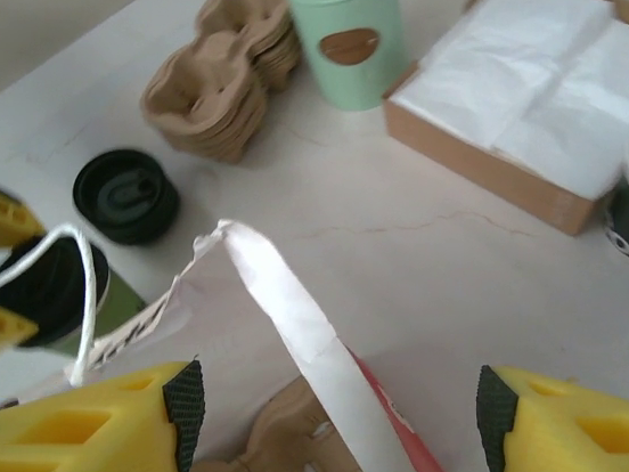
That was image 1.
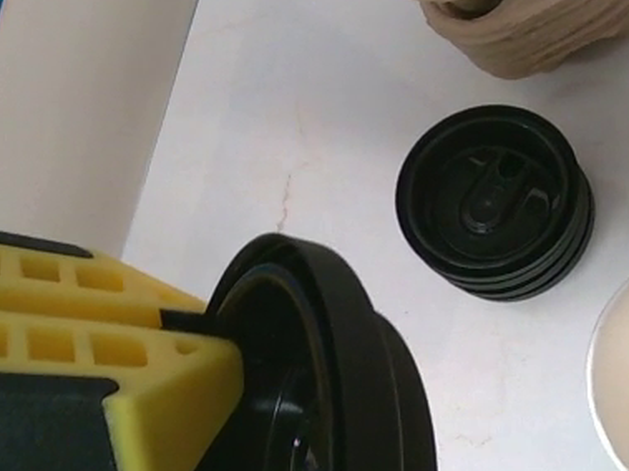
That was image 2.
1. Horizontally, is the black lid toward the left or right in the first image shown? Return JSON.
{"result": "left"}
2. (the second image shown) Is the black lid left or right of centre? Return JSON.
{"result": "right"}
